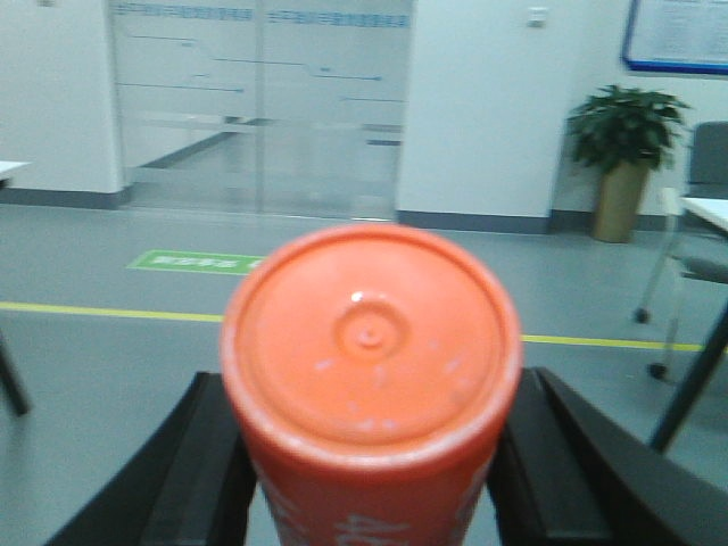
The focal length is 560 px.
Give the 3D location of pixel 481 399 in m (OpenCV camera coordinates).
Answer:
(0.017, 0.021, 0.083)

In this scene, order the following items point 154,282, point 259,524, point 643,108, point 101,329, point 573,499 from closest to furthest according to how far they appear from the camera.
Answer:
1. point 573,499
2. point 259,524
3. point 101,329
4. point 154,282
5. point 643,108

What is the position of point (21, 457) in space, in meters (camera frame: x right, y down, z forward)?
(-0.887, 0.526, 1.481)

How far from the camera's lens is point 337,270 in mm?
96

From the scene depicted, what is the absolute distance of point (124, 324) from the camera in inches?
87.25

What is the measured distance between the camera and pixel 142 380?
1.85 m

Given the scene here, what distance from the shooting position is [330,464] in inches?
3.05

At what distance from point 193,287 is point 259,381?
2626 millimetres

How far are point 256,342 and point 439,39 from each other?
341.9cm

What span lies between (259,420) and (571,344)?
7.696 feet

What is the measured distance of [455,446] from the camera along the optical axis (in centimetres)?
7.9

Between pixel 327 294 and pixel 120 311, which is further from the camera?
pixel 120 311

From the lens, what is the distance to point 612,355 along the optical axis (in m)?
2.18

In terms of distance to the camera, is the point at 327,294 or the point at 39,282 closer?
the point at 327,294

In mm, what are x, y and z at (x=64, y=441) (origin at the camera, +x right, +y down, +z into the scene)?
(-812, 508, 1553)

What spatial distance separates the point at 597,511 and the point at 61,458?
170.4 centimetres

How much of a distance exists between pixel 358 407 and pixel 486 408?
0.02 metres

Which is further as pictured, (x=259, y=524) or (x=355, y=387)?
(x=259, y=524)

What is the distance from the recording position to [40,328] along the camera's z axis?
216.3cm

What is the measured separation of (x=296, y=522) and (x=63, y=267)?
3.02 metres

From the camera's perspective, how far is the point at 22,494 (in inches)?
53.65

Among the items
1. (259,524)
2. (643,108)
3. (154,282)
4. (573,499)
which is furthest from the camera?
(643,108)

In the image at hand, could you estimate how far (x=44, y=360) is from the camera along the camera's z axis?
194.1cm
